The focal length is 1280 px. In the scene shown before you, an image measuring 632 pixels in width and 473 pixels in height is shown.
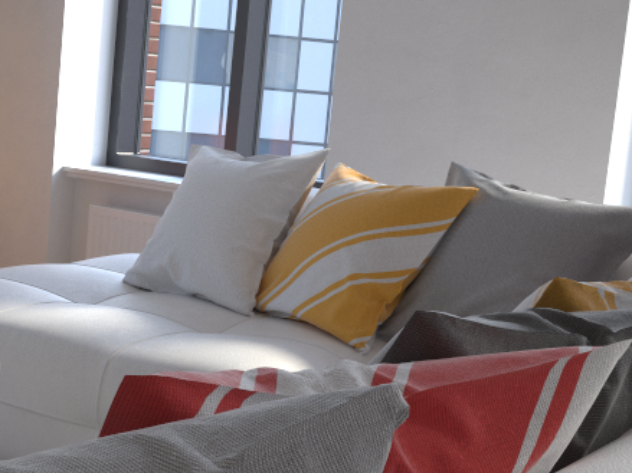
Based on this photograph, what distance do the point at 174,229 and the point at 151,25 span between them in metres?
2.28

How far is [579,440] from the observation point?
4.34 feet

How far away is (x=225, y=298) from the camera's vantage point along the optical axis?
3314mm

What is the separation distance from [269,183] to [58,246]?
7.16 ft

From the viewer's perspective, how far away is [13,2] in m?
5.32

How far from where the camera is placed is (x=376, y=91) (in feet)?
14.7

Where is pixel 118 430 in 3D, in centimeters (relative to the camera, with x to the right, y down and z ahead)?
(-13, 13, 86)

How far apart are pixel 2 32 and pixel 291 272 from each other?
2.66 meters

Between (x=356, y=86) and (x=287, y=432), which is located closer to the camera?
(x=287, y=432)

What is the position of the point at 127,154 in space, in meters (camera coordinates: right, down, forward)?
(-0.82, -0.36, 5.53)

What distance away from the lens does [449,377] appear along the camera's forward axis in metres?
1.09

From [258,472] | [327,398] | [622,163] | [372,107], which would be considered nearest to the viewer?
[258,472]

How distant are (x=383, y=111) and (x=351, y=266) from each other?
57.2 inches

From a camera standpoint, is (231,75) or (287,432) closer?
(287,432)

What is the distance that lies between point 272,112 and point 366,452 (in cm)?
447

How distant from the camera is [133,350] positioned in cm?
281

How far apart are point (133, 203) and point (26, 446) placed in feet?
7.94

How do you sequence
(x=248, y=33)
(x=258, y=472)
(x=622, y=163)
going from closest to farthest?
1. (x=258, y=472)
2. (x=622, y=163)
3. (x=248, y=33)

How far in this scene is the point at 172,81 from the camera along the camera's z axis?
5490 mm

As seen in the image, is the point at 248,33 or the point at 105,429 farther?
the point at 248,33

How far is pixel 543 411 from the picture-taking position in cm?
110

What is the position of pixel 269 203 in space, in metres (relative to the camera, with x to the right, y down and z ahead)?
(-0.12, -0.09, 3.39)

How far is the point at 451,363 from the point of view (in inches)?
44.1
